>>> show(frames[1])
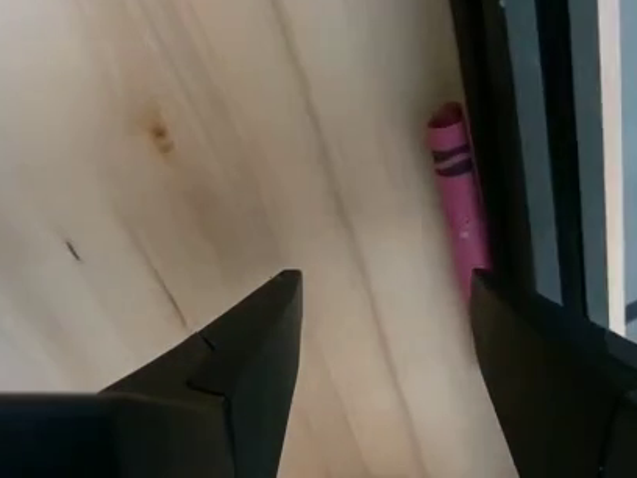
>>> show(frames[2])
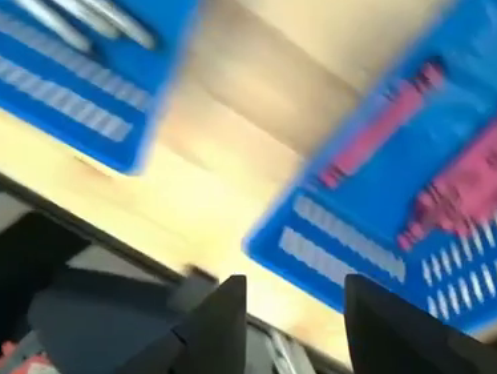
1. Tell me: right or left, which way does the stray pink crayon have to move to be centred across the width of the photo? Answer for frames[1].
Left.
